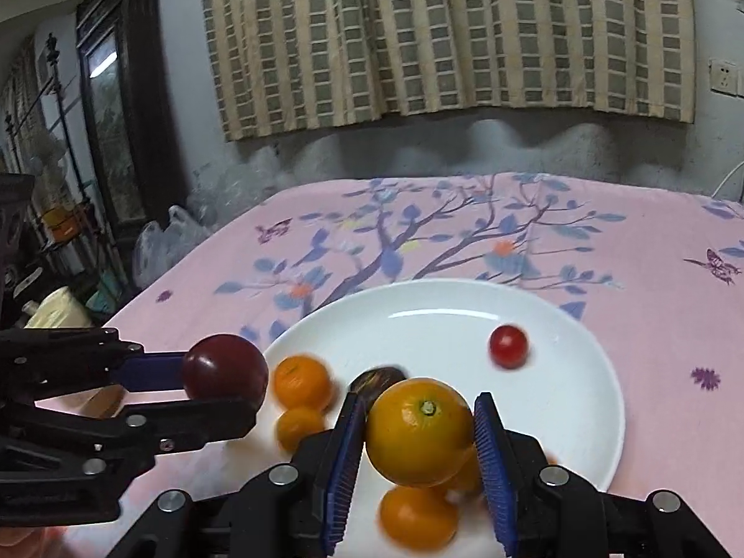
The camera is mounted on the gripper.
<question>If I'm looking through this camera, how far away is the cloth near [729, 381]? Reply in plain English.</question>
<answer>The camera sees the cloth near [729, 381] at a depth of 222 millimetres.</answer>
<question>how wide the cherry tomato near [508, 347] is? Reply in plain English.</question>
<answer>The cherry tomato near [508, 347] has a width of 30 millimetres.</answer>
